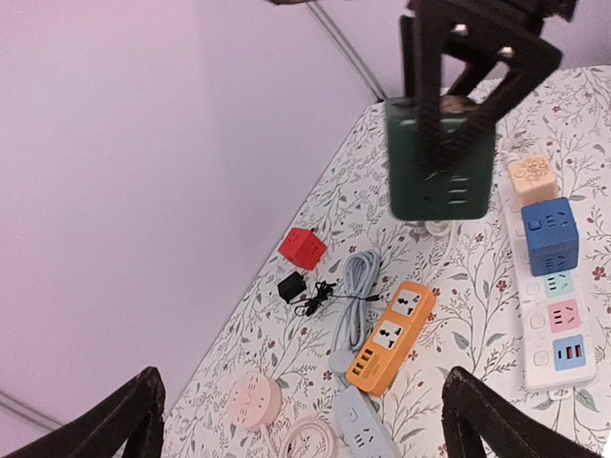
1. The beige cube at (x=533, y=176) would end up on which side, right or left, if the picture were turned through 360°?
right
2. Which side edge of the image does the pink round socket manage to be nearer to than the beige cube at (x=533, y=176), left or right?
left
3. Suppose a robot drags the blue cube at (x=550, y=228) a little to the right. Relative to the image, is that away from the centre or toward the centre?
away from the centre
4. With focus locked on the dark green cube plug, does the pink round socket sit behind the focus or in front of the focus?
behind the focus
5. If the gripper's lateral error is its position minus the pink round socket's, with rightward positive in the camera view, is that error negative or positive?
positive
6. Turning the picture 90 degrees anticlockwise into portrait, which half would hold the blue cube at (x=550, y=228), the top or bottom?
top
